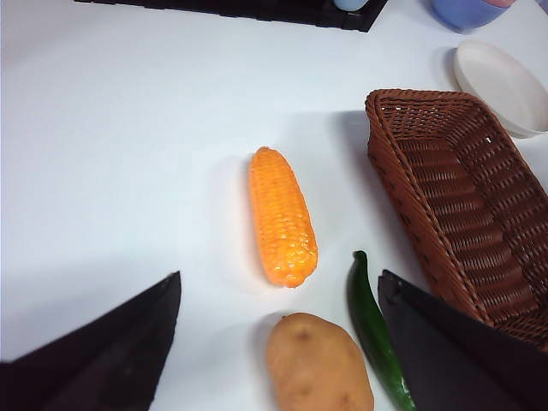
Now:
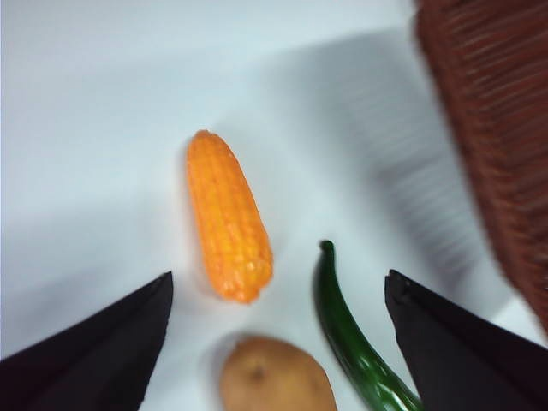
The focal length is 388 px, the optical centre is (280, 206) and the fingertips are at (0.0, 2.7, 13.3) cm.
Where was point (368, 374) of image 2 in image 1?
[391, 363]
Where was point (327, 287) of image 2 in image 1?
[360, 286]
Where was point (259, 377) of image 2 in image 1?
[306, 337]
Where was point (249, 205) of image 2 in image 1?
[302, 205]
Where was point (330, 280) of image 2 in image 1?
[362, 281]
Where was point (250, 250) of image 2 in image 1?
[301, 240]
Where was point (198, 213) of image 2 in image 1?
[258, 208]
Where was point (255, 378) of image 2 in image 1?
[302, 338]
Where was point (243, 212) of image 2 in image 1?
[297, 210]
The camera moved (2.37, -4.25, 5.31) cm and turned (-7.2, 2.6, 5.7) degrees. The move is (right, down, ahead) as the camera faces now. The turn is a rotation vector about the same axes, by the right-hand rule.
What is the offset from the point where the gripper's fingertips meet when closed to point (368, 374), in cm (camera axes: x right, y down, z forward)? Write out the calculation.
In image 1: (391, 363)
Lens distortion: small
With the camera's turn undone = (391, 363) rotated by (7.2, -2.6, -5.7) degrees = (380, 297)
Disparity in y = 297 - 374 = -77 px
Pixels from centre = 297 - 206 = 91 px
Depth = (focal length × move down - pixels from centre × move ahead) / disparity = (388 × (-4.25) - 91 × 5.31) / (-77) = (-1649 - 483.21) / (-77) = -2132.21 / (-77) = 27.7 cm
Right of the camera = (x - centre x) × depth / focal length = (368 - 280) × 27.7 / 388 = 6.3 cm
Down from the camera = (y - centre y) × depth / focal length = (374 - 206) × 27.7 / 388 = 12.0 cm
Offset = (right, down, depth) - fingertips = (6.3, 12.0, 27.7) - (0.0, 2.7, 13.3) = (6.3, 9.3, 14.4) cm
Would the fingertips close on that exact spot? no
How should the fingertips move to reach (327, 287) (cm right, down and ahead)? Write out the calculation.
In image 1: (360, 286)
Lens distortion: small
With the camera's turn undone = (360, 286) rotated by (7.2, -2.6, -5.7) degrees = (346, 229)
Disparity in y = 229 - 287 = -58 px
Pixels from centre = 229 - 206 = 23 px
Depth = (focal length × move down - pixels from centre × move ahead) / disparity = (388 × (-4.25) - 23 × 5.31) / (-58) = (-1649 - 122.13) / (-58) = -1771.13 / (-58) = 30.5 cm
Right of the camera = (x - centre x) × depth / focal length = (327 - 280) × 30.5 / 388 = 3.7 cm
Down from the camera = (y - centre y) × depth / focal length = (287 - 206) × 30.5 / 388 = 6.4 cm
Offset = (right, down, depth) - fingertips = (3.7, 6.4, 30.5) - (0.0, 2.7, 13.3) = (3.7, 3.7, 17.2) cm
Would the fingertips close on that exact spot? no
